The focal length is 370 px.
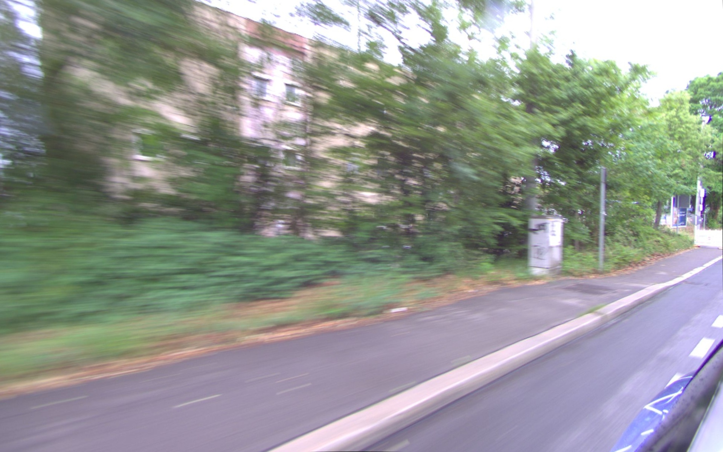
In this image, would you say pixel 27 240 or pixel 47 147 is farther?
pixel 47 147

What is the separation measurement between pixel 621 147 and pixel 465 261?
1175 centimetres

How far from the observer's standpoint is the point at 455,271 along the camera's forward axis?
800 cm

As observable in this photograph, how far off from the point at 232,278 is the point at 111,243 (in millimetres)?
1613

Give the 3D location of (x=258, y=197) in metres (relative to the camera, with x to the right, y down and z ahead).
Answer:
(-1.91, -0.45, 7.25)

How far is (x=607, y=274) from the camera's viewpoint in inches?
398

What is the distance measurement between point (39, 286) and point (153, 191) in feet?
12.9

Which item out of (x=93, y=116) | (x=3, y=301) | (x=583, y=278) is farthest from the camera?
(x=583, y=278)

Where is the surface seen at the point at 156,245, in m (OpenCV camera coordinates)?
(-2.75, 0.32, 5.14)

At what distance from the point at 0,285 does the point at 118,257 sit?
1.18 m

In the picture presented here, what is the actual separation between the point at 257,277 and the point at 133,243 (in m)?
1.67

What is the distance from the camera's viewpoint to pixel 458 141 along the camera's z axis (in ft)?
26.8

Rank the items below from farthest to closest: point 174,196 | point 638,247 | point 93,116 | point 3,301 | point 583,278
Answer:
point 638,247, point 583,278, point 174,196, point 93,116, point 3,301

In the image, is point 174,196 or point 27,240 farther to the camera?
point 174,196

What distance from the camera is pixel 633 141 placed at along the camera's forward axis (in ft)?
51.2

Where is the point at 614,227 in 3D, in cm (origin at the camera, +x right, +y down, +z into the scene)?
(1131, 25, 1640)

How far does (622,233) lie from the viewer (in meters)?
15.7

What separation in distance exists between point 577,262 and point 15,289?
11.5 metres

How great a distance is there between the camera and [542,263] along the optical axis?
9.30 meters

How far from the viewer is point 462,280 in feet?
24.6

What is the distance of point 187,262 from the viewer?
16.3ft

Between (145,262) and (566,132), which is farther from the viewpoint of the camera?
(566,132)

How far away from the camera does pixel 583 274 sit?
968cm
